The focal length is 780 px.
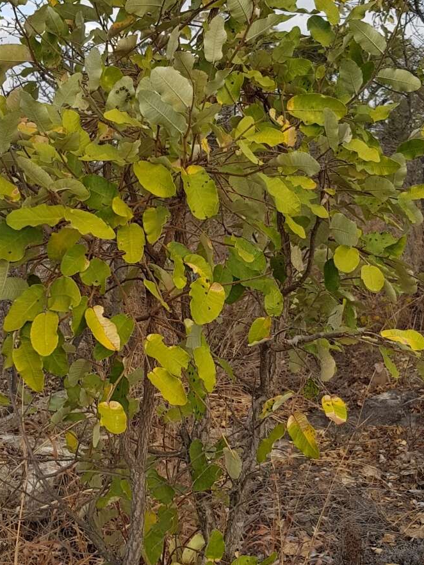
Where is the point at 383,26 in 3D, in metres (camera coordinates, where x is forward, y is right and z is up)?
(6.43, 1.36, 2.03)

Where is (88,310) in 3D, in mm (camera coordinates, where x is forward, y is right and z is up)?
(941, -150, -35)

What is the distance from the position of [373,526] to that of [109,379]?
2201mm

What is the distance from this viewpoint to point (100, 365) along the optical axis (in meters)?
1.37

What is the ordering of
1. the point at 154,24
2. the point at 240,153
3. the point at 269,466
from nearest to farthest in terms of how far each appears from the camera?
the point at 240,153 < the point at 154,24 < the point at 269,466

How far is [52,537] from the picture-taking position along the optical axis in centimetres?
260

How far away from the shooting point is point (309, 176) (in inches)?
45.5

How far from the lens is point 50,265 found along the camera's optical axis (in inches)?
41.9

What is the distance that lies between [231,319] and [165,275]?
82cm

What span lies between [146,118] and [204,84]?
10 cm

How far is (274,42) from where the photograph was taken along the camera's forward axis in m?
1.29

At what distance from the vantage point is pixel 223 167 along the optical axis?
103 cm

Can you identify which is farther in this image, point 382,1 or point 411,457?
point 382,1

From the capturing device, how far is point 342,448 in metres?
3.74

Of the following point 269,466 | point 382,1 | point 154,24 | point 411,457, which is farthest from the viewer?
point 382,1

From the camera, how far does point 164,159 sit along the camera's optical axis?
3.19 feet

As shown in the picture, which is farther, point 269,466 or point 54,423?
point 269,466

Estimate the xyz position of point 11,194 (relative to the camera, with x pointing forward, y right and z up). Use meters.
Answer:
(0.90, -0.23, 0.10)

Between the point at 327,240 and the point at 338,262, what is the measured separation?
14 centimetres

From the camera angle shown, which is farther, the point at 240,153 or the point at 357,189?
the point at 357,189

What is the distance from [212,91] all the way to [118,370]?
16.5 inches

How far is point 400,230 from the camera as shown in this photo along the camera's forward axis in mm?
1337

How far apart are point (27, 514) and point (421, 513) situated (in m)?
1.64
